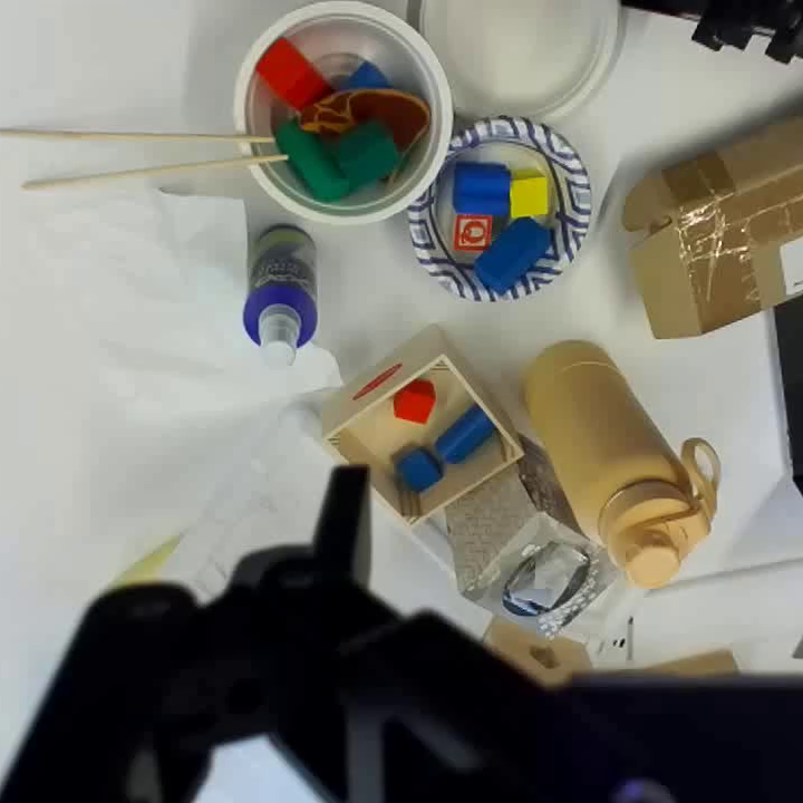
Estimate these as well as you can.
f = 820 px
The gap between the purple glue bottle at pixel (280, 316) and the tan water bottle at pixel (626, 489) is 0.218 metres.
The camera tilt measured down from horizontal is 60 deg.
